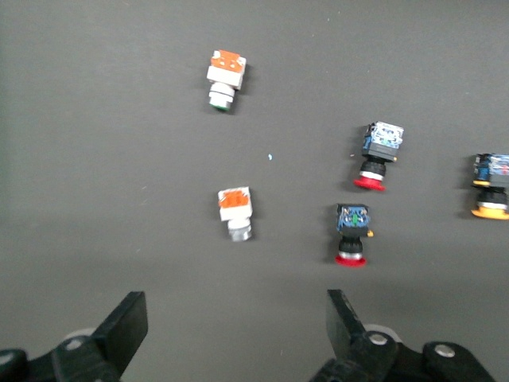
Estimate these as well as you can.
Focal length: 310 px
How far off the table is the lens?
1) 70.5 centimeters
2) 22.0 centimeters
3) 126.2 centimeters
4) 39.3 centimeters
4

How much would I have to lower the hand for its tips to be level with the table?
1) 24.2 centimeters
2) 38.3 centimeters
1

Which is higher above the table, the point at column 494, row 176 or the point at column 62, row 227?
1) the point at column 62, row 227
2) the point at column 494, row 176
2

